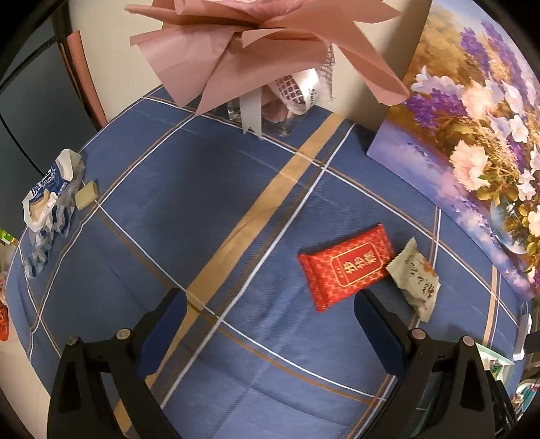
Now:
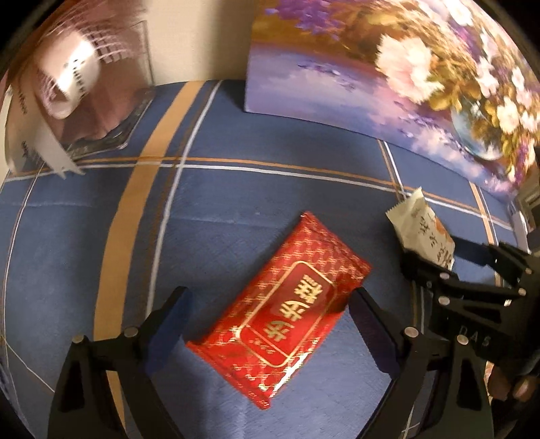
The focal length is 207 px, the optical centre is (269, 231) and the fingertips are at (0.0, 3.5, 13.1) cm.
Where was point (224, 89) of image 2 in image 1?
[356, 131]
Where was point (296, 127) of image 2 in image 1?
[390, 177]
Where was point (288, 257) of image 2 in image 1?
[366, 238]
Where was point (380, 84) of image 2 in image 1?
[448, 170]
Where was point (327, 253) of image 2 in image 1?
[384, 246]
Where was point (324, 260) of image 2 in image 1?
[381, 249]
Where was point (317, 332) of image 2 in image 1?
[366, 279]
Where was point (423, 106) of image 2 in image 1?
[472, 194]
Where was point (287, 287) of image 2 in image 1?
[360, 251]
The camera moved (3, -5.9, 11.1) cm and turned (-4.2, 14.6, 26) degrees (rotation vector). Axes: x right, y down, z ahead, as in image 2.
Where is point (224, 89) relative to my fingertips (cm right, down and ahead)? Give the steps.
In image 1: (356, 131)
Lens distortion: too large to triangulate
Depth by eye: about 20.0 cm
Right of the camera: about -5.4 cm
Down from the camera: about -16.9 cm
Offset = (right, down, depth) - fingertips = (-5.4, -16.9, 20.0) - (0.0, 3.5, 13.1) = (-5.4, -20.4, 6.9) cm
Would the fingertips close on that exact spot? no
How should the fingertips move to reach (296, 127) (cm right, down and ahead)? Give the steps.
In image 1: (390, 177)
Lens distortion: too large to triangulate
Depth by eye: about 18.1 cm
Right of the camera: about 2.6 cm
Down from the camera: about -10.1 cm
Offset = (right, down, depth) - fingertips = (2.6, -10.1, 18.1) - (0.0, 3.5, 13.1) = (2.6, -13.6, 5.0) cm
Would the fingertips close on that exact spot? no
